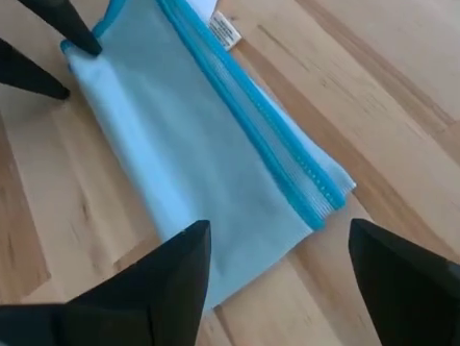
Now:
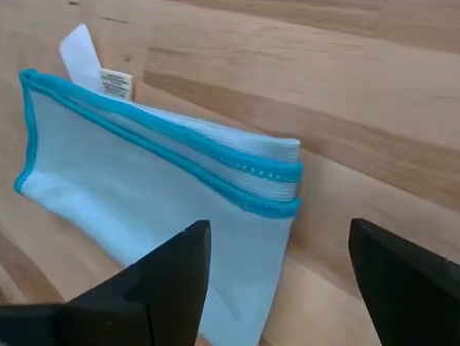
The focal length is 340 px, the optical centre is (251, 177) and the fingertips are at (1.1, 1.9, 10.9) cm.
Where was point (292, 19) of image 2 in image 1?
[388, 89]
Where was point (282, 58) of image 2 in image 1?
[363, 108]
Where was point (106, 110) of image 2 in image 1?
[210, 49]
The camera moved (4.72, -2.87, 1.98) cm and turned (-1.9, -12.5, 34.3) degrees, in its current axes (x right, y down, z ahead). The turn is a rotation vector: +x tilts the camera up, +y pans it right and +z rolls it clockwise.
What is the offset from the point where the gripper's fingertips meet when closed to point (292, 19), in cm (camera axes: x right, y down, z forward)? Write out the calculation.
In image 1: (388, 89)
Lens distortion: small
With the camera's turn undone = (388, 89) rotated by (1.9, 12.5, -34.3) degrees = (392, -24)
Shift in x = 392 - 292 = 100 px
Pixels from centre = 392 - 251 = 141 px
Depth = (focal length · move right - pixels from centre · move ahead) / shift = (340 · 4.72 - 141 · 1.98) / 100 = (1604.8 - 279.18) / 100 = 1325.62 / 100 = 13.3 cm
Right of the camera = (x - centre x) · depth / focal length = (292 - 251) · 13.3 / 340 = 1.6 cm
Down from the camera = (y - centre y) · depth / focal length = (19 - 177) · 13.3 / 340 = -6.2 cm
From the fingertips = (right, down, depth) - fingertips = (1.6, -6.2, 13.3) - (1.1, 1.9, 10.9) = (0.5, -8.1, 2.4) cm
Between the fingers? no
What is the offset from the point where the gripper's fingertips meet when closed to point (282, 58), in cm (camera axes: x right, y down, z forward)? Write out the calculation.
In image 1: (363, 108)
Lens distortion: small
With the camera's turn undone = (363, 108) rotated by (1.9, 12.5, -34.3) degrees = (379, 11)
Shift in x = 379 - 282 = 97 px
Pixels from centre = 379 - 251 = 128 px
Depth = (focal length · move right - pixels from centre · move ahead) / shift = (340 · 4.72 - 128 · 1.98) / 97 = (1604.8 - 253.44) / 97 = 1351.36 / 97 = 13.9 cm
Right of the camera = (x - centre x) · depth / focal length = (282 - 251) · 13.9 / 340 = 1.3 cm
Down from the camera = (y - centre y) · depth / focal length = (58 - 177) · 13.9 / 340 = -4.9 cm
From the fingertips = (right, down, depth) - fingertips = (1.3, -4.9, 13.9) - (1.1, 1.9, 10.9) = (0.2, -6.8, 3.0) cm
Between the fingers? no
